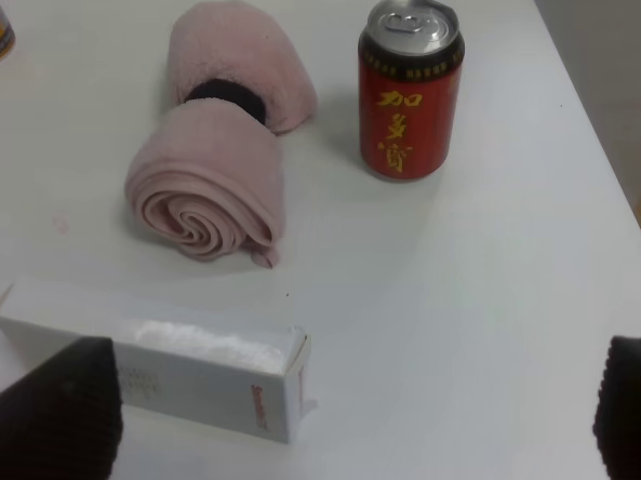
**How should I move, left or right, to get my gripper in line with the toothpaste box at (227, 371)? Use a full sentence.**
For alignment with the toothpaste box at (227, 371), the direction of travel is left.

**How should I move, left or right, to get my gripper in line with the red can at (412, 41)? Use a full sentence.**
For alignment with the red can at (412, 41), the direction of travel is right.

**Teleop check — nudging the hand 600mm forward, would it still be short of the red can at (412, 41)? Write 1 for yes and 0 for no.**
0

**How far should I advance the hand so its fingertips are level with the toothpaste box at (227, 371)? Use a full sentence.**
Counting only the direction the gripper points, the toothpaste box at (227, 371) is ahead of the jaw tips by 151mm.

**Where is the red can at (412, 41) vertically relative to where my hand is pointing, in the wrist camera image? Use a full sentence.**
The TCP, moving up or down in the tool frame to center on the red can at (412, 41), needs to go 28mm up.

